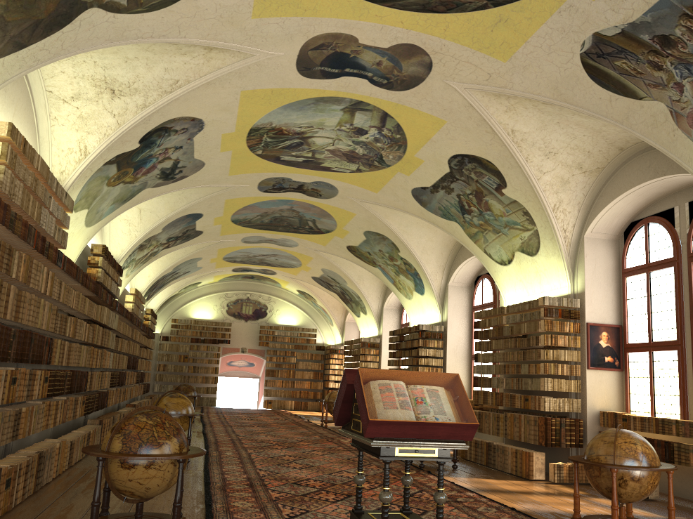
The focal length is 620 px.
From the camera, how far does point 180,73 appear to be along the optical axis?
10.9 meters

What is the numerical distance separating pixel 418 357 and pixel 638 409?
984 cm

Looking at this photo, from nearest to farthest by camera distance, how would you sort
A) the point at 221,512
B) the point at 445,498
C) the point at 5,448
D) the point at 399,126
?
the point at 445,498, the point at 221,512, the point at 5,448, the point at 399,126

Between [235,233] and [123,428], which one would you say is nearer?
[123,428]

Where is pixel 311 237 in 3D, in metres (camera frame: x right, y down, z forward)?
(-1.41, -0.87, 24.82)

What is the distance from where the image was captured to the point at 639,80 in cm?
945

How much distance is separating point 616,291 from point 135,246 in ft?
45.6

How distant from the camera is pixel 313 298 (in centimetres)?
3653

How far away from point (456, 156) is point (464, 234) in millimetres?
3579

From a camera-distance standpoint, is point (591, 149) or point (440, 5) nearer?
point (440, 5)

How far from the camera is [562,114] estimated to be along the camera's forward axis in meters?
11.6

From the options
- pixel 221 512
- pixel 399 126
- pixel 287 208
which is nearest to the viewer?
pixel 221 512

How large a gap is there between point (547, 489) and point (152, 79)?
1040 centimetres

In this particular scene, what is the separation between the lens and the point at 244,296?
3743 cm

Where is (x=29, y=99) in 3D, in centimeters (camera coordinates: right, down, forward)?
(-535, -270, 1056)

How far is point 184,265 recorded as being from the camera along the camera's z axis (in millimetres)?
28082

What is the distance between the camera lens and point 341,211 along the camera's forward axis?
20.5m

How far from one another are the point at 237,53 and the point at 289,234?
14643 mm

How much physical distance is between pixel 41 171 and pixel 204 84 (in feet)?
11.2

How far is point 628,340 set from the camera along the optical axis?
1337 centimetres

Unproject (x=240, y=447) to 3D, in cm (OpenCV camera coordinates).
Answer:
(-271, 478, 1581)

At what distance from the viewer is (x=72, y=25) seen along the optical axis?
7825 millimetres

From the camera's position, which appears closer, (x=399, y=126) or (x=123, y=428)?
(x=123, y=428)
